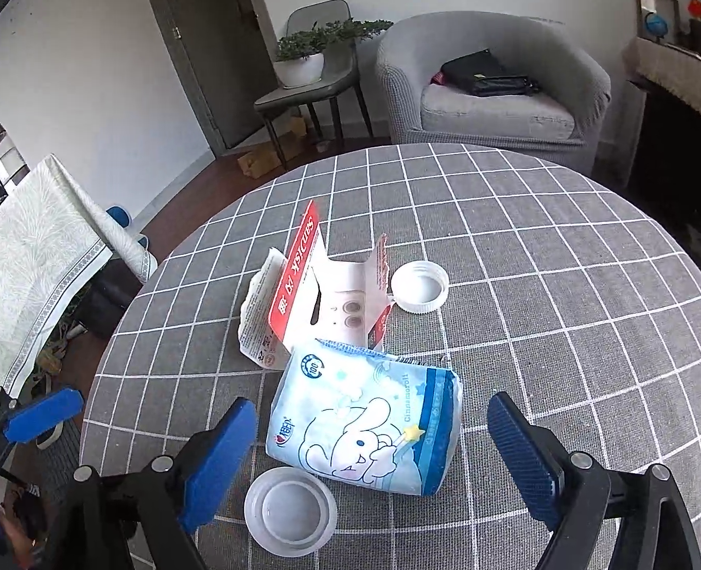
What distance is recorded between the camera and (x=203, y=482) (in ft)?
0.22

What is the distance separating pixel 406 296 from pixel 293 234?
4.44 inches

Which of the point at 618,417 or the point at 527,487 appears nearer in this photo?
the point at 527,487

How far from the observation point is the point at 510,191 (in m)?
0.22

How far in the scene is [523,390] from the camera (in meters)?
0.12

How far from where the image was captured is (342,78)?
1.10 m

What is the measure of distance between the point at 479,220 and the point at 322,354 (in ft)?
0.47

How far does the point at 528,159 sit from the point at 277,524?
13.01 inches

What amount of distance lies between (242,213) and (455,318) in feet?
0.72

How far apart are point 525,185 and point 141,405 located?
0.33m

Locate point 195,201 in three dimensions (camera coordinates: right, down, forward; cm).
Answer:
(-93.4, -51.6, 170.2)

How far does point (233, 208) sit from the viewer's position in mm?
297

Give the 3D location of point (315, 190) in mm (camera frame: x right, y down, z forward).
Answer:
(-33, -86, 278)

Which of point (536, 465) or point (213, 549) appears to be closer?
point (536, 465)

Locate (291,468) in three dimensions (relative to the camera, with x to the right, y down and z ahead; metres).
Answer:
(-0.026, 0.076, 0.114)

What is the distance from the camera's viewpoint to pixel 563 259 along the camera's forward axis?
163 mm

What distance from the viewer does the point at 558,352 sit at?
127 millimetres

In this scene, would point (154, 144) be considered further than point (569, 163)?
Yes

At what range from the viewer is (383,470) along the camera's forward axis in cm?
10.1

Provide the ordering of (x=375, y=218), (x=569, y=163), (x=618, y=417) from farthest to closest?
(x=569, y=163)
(x=375, y=218)
(x=618, y=417)

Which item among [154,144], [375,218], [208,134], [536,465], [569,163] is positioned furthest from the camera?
[208,134]

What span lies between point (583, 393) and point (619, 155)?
1524 millimetres

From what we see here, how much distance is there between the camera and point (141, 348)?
0.658 ft
